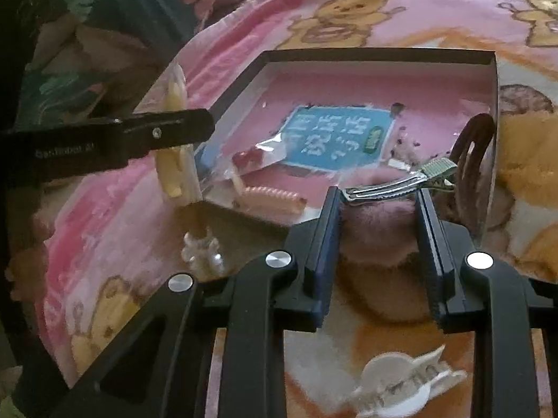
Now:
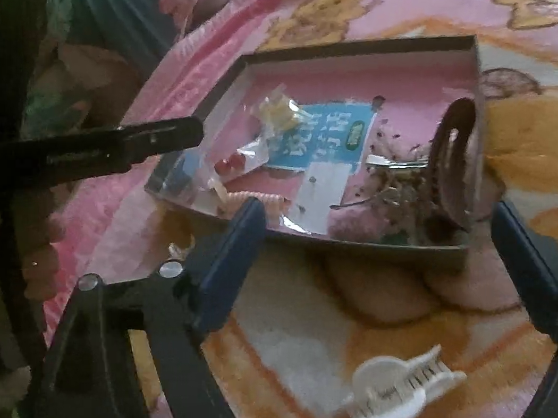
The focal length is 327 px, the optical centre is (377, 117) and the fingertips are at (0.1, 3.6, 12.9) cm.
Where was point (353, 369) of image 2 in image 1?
[363, 363]
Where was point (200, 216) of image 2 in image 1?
[215, 208]
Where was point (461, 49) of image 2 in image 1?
[480, 63]
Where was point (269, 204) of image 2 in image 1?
[285, 201]
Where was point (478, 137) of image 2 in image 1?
[493, 150]
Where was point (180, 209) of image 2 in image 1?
[197, 199]
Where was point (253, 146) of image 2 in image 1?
[272, 142]
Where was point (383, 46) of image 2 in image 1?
[404, 54]
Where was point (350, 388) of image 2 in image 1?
[357, 381]
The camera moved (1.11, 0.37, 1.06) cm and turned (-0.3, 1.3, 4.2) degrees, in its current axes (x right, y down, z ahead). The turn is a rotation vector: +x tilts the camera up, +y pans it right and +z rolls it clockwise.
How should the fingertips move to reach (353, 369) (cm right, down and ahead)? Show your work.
Match in image 1: (363, 363)
Lens distortion: too large to triangulate
Depth ≈ 15.3 cm
Right of the camera ≈ -1.4 cm
Down from the camera ≈ 15.2 cm
Offset = (right, down, depth) − fingertips = (-1.4, 15.2, 15.3) − (0.1, 3.6, 12.9) = (-1.5, 11.6, 2.4) cm
Between the fingers? no
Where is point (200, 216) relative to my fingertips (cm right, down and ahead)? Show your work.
Match in image 1: (215, 208)
Lens distortion: too large to triangulate
Depth ≈ 23.1 cm
Right of the camera ≈ -14.6 cm
Down from the camera ≈ 8.2 cm
Offset = (right, down, depth) − fingertips = (-14.6, 8.2, 23.1) − (0.1, 3.6, 12.9) = (-14.7, 4.6, 10.2) cm
Between the fingers? no
